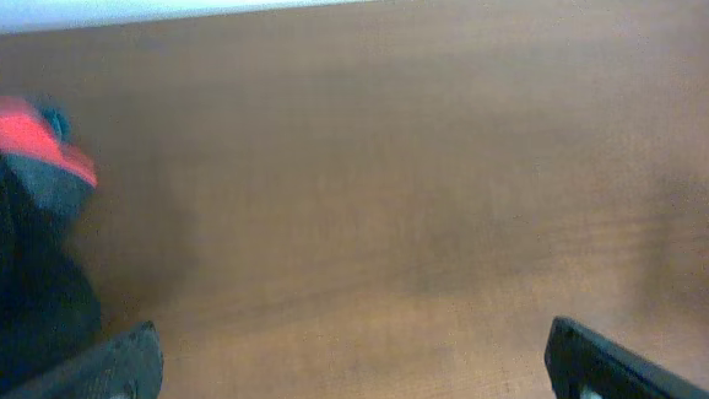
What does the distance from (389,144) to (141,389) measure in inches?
12.05

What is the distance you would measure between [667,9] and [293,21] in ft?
1.647

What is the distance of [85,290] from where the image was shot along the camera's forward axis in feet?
0.707

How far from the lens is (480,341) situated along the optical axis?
0.259 m

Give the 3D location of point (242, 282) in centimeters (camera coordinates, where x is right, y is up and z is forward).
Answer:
(-7.9, -5.9, 28.2)

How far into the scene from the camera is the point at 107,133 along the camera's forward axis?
373 millimetres

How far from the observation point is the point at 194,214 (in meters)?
0.317

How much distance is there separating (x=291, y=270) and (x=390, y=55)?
285 mm

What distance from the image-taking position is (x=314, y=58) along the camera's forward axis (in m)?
0.448

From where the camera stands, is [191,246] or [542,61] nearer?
[191,246]

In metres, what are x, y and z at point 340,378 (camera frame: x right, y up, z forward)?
(-0.009, -0.110, 0.245)

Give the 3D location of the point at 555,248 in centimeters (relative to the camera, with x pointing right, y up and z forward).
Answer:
(15.4, -3.8, 30.3)

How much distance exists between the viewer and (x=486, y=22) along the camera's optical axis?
502 mm

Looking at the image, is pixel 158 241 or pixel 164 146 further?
pixel 164 146

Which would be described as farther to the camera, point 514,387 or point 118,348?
point 514,387

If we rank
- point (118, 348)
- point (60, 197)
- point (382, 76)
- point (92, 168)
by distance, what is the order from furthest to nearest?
point (382, 76) → point (92, 168) → point (60, 197) → point (118, 348)

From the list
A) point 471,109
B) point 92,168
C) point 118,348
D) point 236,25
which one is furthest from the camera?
point 236,25

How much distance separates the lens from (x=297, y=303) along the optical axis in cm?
27.3

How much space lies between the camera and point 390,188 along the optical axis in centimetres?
33.6

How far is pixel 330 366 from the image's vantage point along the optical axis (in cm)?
24.9

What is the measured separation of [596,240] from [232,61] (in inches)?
15.66

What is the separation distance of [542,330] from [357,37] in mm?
373

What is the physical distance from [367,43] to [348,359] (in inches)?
14.05
